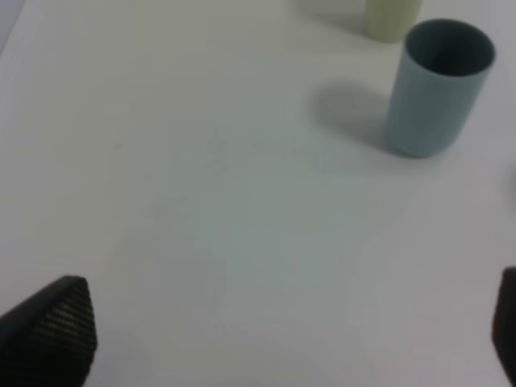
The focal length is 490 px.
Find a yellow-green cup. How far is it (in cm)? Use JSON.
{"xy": [391, 18], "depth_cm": 51.9}
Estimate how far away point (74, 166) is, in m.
0.452
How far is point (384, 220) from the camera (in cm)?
40.8
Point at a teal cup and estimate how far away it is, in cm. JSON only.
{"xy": [436, 87], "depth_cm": 38.3}
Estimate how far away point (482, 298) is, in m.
0.362
